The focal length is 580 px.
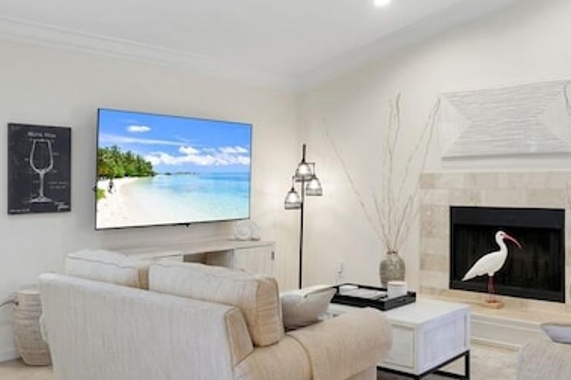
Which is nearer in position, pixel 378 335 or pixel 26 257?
pixel 378 335

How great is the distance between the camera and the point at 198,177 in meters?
5.43

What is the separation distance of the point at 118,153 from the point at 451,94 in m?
3.02

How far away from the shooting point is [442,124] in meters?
5.43

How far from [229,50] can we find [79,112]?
1542 mm

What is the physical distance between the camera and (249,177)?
5.96 meters

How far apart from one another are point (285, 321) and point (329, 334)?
0.19m

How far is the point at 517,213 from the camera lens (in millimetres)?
4944

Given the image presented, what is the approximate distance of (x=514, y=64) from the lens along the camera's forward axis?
5008mm

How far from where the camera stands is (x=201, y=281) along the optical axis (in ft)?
7.78

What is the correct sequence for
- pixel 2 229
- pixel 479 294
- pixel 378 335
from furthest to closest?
pixel 479 294
pixel 2 229
pixel 378 335

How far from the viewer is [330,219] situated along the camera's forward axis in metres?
6.34

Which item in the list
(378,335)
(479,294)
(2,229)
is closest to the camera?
(378,335)

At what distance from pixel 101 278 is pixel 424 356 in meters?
1.86

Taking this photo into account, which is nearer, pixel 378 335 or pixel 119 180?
pixel 378 335

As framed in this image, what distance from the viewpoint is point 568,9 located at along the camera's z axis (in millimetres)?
4727

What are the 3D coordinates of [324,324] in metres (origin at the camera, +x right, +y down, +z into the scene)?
(0.17, 0.58, 2.52)

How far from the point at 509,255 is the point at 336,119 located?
7.63 ft

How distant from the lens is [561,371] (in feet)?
6.22

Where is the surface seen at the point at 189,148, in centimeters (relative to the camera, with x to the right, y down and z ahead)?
(-87, -38, 534)

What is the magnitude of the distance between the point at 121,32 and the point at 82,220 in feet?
5.08

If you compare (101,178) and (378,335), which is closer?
(378,335)

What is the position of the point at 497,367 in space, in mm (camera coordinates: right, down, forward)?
(1544, 1286, 4143)
